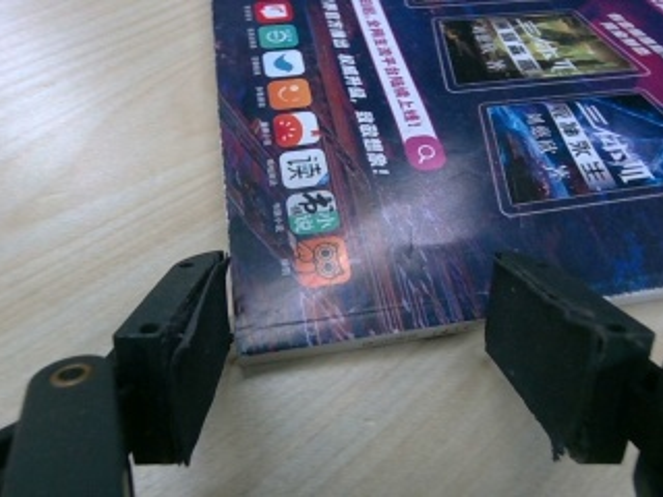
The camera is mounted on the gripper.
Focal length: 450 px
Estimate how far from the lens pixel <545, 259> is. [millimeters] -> approx. 103 mm
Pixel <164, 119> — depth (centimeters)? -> approx. 14.8 cm
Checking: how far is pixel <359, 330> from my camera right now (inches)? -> approx. 3.7 in
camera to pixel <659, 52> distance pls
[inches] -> approx. 6.3 in
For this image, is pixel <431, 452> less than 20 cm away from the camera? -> yes
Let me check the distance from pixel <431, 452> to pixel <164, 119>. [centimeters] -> approx. 12.7 cm
